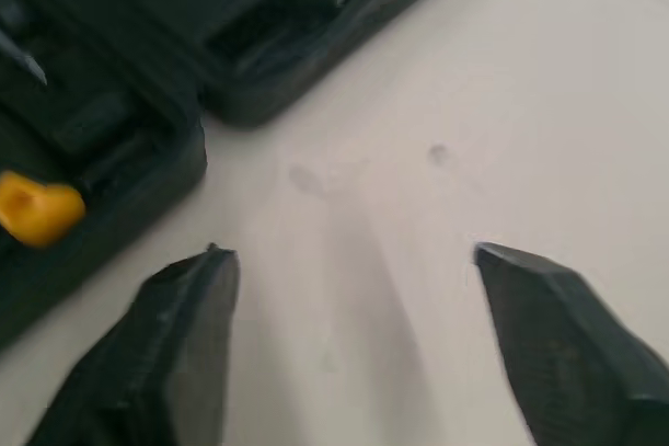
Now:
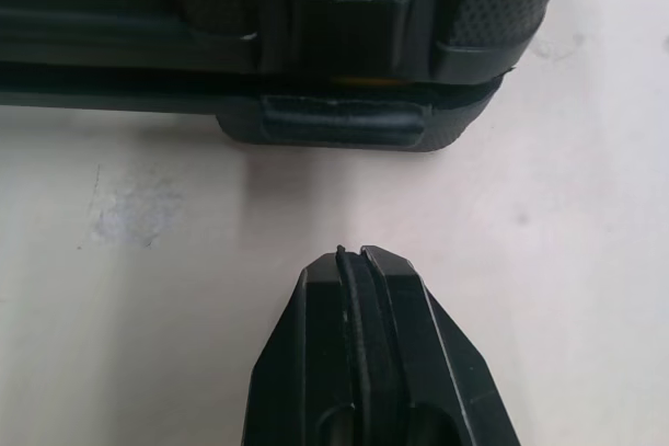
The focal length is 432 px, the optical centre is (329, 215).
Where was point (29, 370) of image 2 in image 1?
out of view
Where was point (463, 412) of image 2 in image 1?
on the gripper
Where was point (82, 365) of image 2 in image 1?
out of view
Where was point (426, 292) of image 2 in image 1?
on the gripper
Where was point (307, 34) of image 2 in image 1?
moved
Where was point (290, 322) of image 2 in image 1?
on the gripper
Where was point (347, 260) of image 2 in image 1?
on the gripper
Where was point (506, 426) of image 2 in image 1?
on the gripper
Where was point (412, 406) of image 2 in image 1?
on the gripper
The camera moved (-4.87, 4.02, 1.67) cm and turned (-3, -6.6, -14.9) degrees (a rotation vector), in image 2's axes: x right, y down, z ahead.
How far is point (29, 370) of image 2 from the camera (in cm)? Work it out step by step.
In image 1: out of view, so can't triangulate
Estimated depth ≈ 10.8 cm
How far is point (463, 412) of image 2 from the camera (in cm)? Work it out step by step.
In image 1: it moves with the camera, so can't triangulate
Estimated depth ≈ 5.6 cm
